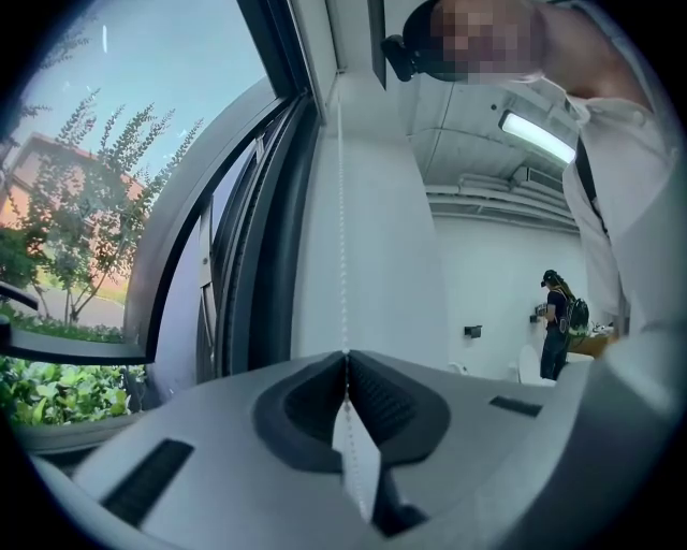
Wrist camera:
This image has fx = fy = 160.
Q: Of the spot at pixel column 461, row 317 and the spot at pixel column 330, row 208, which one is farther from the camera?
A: spot at pixel column 461, row 317
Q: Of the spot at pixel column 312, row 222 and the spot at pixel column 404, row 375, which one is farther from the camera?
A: spot at pixel column 312, row 222
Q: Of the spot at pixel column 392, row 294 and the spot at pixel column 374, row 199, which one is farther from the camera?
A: spot at pixel column 374, row 199
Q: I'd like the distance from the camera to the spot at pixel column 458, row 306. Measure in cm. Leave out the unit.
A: 166
